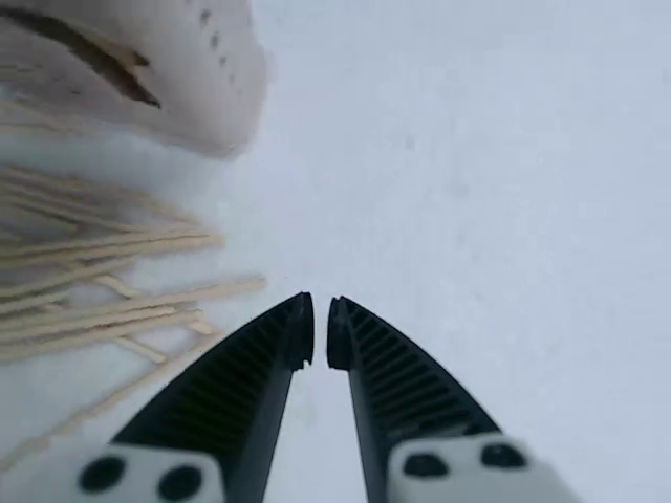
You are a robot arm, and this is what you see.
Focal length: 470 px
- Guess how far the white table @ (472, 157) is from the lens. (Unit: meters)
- I'd estimate 0.280 metres.
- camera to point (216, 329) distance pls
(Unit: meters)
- I'd say 0.268 metres.
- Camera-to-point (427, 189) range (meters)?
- Looks like 0.277 metres.
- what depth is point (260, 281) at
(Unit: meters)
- The depth is 0.271 metres.
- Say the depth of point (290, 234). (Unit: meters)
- Its depth is about 0.273 metres.
